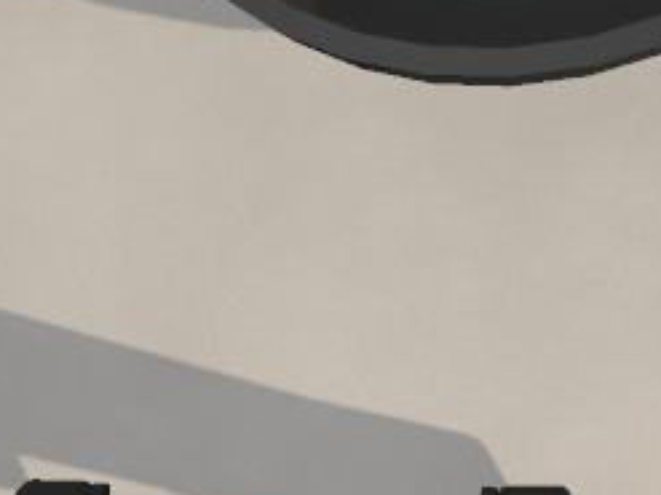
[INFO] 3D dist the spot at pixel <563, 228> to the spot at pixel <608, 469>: 31 millimeters
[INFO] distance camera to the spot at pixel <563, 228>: 114 millimeters
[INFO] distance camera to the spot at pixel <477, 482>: 111 millimeters
